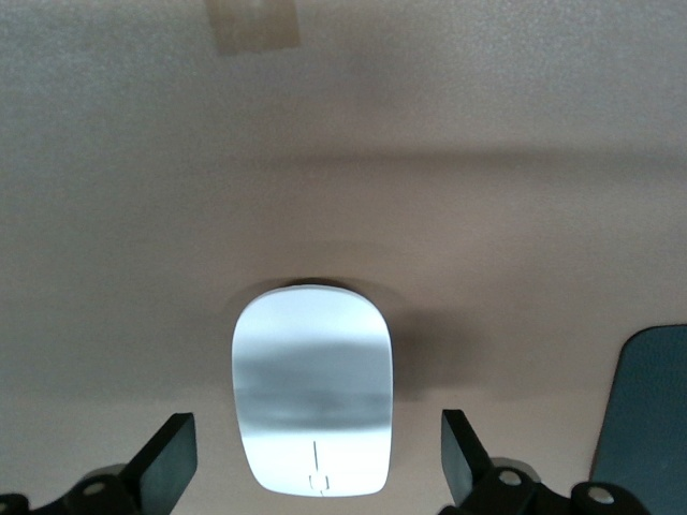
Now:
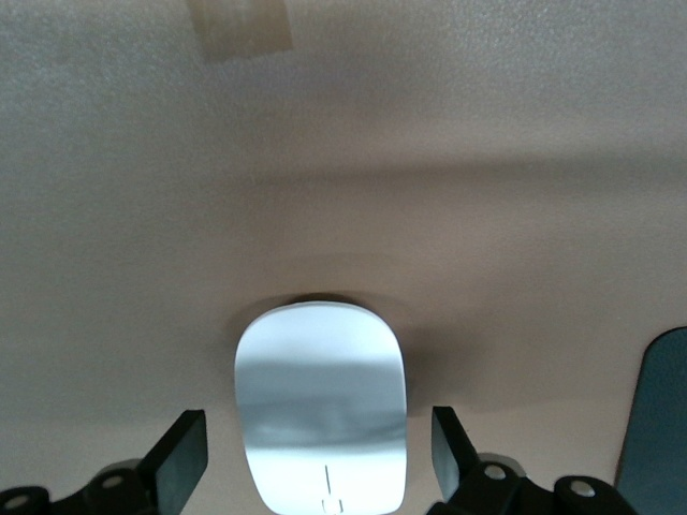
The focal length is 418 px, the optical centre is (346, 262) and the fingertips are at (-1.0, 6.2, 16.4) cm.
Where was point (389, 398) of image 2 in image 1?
[376, 381]
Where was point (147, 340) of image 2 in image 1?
[150, 316]
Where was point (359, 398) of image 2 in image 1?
[348, 380]
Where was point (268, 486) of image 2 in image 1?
[260, 463]
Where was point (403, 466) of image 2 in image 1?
[387, 447]
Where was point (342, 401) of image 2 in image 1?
[332, 383]
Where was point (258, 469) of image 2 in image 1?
[250, 445]
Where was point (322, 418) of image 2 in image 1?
[313, 398]
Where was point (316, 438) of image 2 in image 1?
[306, 416]
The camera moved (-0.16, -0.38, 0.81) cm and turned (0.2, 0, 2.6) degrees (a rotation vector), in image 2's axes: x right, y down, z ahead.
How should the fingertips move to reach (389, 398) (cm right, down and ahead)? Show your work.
Match in image 1: (376, 381)
Lens distortion: small
Corrected for the turn = (376, 381) rotated by (-0.2, 0, -2.6) degrees = (381, 381)
Parallax in y = 381 - 398 = -17 px
Pixels from centre = 381 - 262 = 119 px
Depth = (focal length * move down - pixels from centre * move ahead) / parallax = (418 * (-0.38) - 119 * 0.81) / (-17) = (-158.84 - 96.39) / (-17) = -255.23 / (-17) = 15.0 cm
Right of the camera = (x - centre x) * depth / focal length = (389 - 346) * 15.0 / 418 = 1.5 cm
Down from the camera = (y - centre y) * depth / focal length = (398 - 262) * 15.0 / 418 = 4.9 cm
Offset = (right, down, depth) - fingertips = (1.5, 4.9, 15.0) - (-1.0, 6.2, 16.4) = (2.5, -1.3, -1.4) cm
Between the fingers? maybe
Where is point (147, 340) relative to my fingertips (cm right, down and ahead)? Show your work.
Match in image 1: (150, 316)
Lens distortion: small
Corrected for the turn = (150, 316) rotated by (-0.2, 0, -2.6) degrees = (153, 326)
Parallax in y = 326 - 340 = -14 px
Pixels from centre = 326 - 262 = 64 px
Depth = (focal length * move down - pixels from centre * move ahead) / parallax = (418 * (-0.38) - 64 * 0.81) / (-14) = (-158.84 - 51.84) / (-14) = -210.68 / (-14) = 15.0 cm
Right of the camera = (x - centre x) * depth / focal length = (147 - 346) * 15.0 / 418 = -7.1 cm
Down from the camera = (y - centre y) * depth / focal length = (340 - 262) * 15.0 / 418 = 2.8 cm
Offset = (right, down, depth) - fingertips = (-7.1, 2.8, 15.0) - (-1.0, 6.2, 16.4) = (-6.1, -3.4, -1.4) cm
Between the fingers? no
